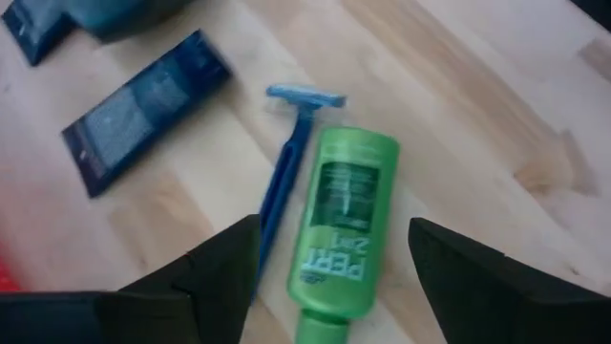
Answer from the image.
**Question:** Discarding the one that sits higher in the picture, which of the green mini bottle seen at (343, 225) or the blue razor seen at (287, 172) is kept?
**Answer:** the green mini bottle

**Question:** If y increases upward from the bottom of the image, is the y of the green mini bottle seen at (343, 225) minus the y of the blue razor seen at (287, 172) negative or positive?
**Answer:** negative

